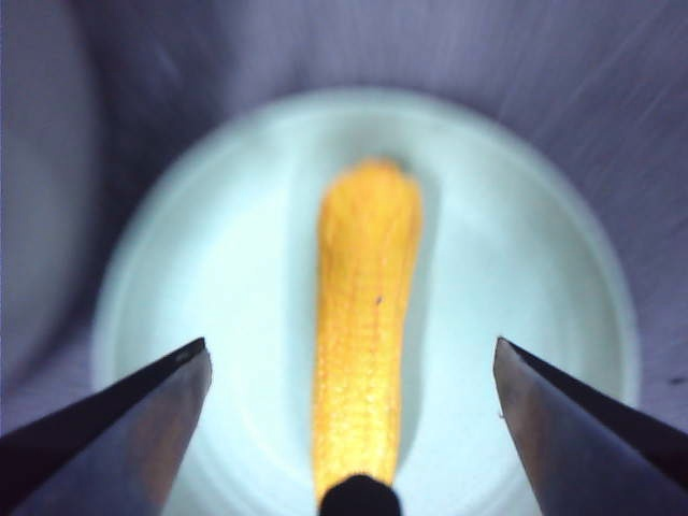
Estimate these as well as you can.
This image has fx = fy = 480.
<question>From the viewpoint of someone looking back toward the camera, is the plate near x=213, y=262 on their right or left?</question>
<answer>Right</answer>
<question>If the camera had to dodge the plate near x=213, y=262, which way should it dodge, left or right?</question>
<answer>Right</answer>
